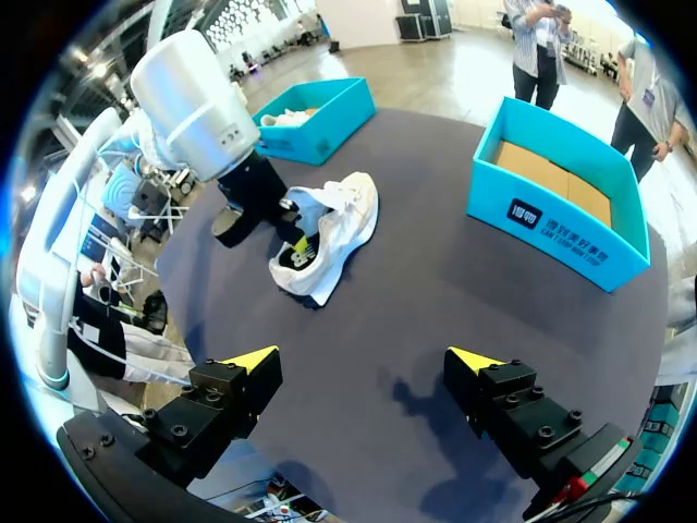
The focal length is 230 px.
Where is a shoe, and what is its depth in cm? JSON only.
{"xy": [338, 220], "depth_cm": 37.5}
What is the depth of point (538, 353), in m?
0.278
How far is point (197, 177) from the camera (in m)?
0.201
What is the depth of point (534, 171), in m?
0.395
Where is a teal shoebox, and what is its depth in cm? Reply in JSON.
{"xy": [344, 102], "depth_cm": 52.5}
